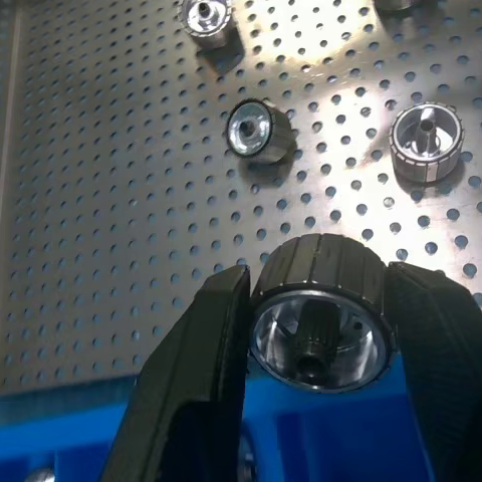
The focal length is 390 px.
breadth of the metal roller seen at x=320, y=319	30 mm
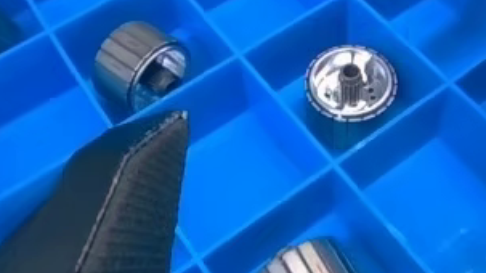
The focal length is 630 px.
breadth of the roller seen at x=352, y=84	35 mm
